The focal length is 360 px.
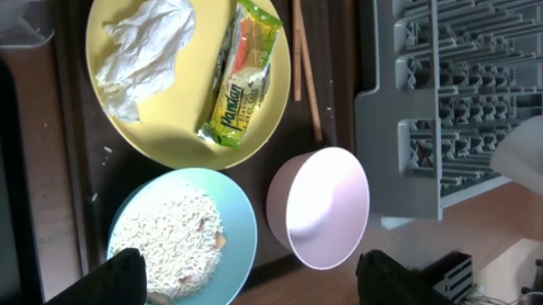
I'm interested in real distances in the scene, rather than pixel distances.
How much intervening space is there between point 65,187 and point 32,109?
58mm

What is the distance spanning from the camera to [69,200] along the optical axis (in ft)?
0.807

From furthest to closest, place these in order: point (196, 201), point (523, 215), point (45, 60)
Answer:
point (523, 215)
point (196, 201)
point (45, 60)

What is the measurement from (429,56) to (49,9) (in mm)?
344

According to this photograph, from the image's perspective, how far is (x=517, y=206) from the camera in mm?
792

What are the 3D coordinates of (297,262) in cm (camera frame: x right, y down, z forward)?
(2.8, 11.9, 38.9)

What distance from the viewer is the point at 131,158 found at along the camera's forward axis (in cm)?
27.2

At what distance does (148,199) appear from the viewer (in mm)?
279

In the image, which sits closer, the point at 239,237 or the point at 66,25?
the point at 66,25

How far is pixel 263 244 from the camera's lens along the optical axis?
35.9cm

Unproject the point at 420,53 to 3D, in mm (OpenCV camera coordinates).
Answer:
(155, -104, 378)

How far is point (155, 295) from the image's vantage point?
0.890 ft

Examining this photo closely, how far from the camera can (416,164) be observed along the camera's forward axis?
39.9 centimetres

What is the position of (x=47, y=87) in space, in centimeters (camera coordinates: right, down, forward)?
(-15.3, -4.5, 23.3)

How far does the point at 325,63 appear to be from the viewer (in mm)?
405

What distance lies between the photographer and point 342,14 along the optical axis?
1.378 ft

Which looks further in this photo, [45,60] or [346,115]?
[346,115]

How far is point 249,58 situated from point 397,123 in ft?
0.609

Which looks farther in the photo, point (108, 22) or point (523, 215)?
point (523, 215)

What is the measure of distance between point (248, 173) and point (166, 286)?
0.124m

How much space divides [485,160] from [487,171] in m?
0.023

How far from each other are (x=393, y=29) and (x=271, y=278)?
0.297 meters

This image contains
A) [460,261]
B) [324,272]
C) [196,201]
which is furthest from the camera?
[460,261]
